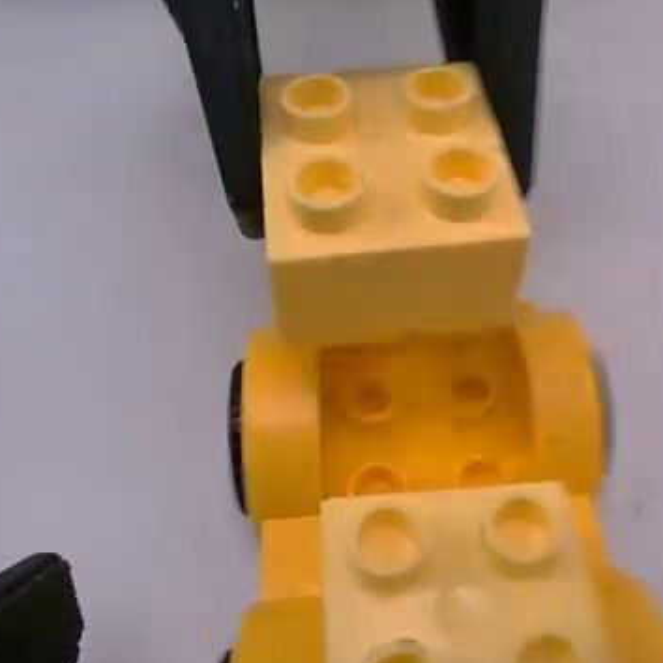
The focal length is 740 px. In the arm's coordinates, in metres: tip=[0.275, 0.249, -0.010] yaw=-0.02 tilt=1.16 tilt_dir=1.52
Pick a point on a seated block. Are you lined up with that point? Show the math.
Seated block: pixel (459, 604)
Going straight down, the gripper lands at: (429, 590)
Error right in the image ≈ 0.003 m
Error up in the image ≈ -0.005 m
Image right, in the arm's axes = (cos(yaw), sin(yaw)) = (cos(-0.02), sin(-0.02)) = (1.000, -0.020)
Image up, in the arm's axes = (-sin(yaw), cos(yaw)) = (0.020, 1.000)
Move = error right × image right + error up × image up = 0.003 × (1.000, -0.020) + (-0.005) × (0.020, 1.000) = (0.003, -0.005) m
New position = tip + move = (0.275, 0.249) + (0.003, -0.005) = (0.278, 0.244) m
Length of the move = √(0.003² + (-0.005)²) = 0.006 m
Lined up (within 0.02 m)? 0.006 < 0.02, so yes
